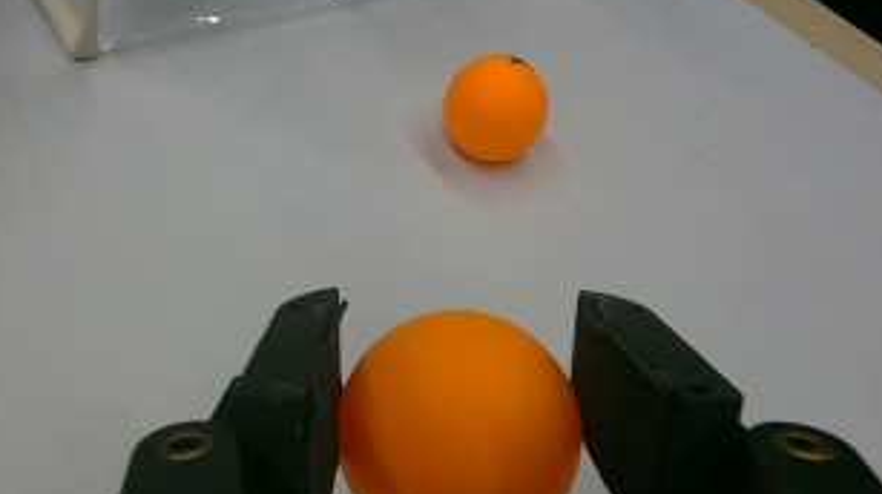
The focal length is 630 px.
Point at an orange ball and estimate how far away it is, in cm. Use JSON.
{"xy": [461, 435], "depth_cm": 7.9}
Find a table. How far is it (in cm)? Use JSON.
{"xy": [15, 248], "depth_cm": 19.8}
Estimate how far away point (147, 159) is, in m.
0.226
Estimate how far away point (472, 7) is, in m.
0.312
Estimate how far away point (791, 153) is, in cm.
28.2
